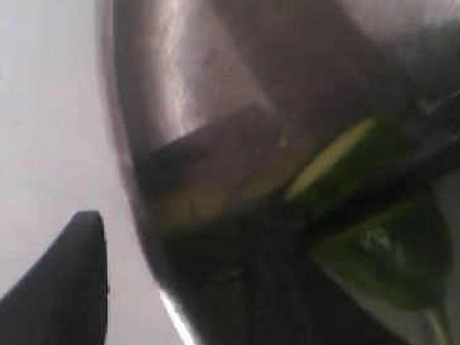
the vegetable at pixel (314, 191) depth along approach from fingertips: 2 cm
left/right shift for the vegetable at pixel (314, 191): Right by 3 cm
